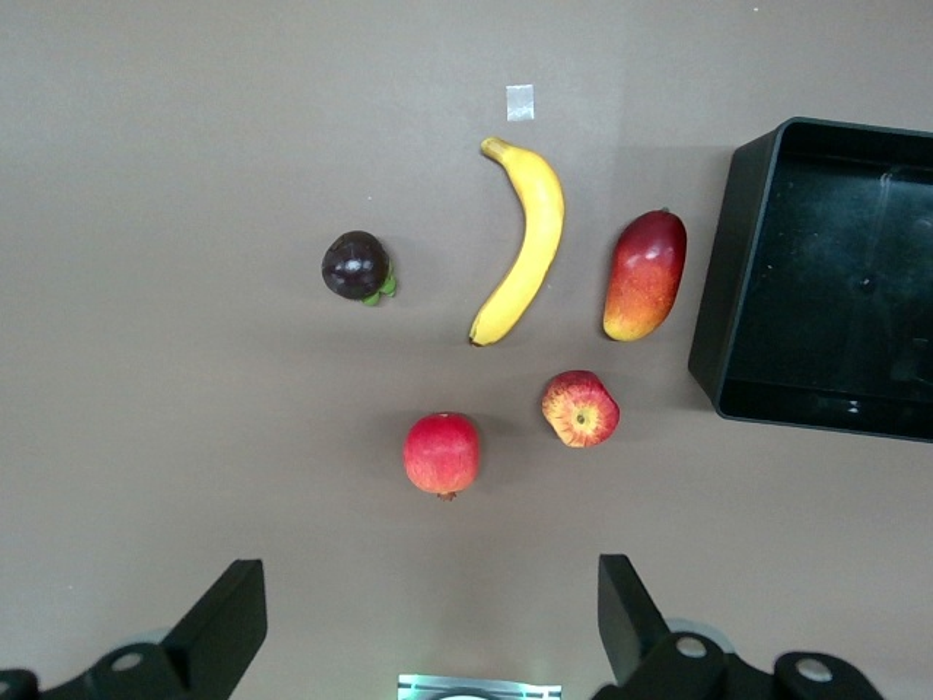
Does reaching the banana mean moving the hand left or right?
Right.

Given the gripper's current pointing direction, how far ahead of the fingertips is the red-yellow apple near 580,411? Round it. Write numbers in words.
Thirty-five centimetres.

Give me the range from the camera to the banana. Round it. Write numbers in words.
Forty-nine centimetres.

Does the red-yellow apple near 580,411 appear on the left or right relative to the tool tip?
Right.

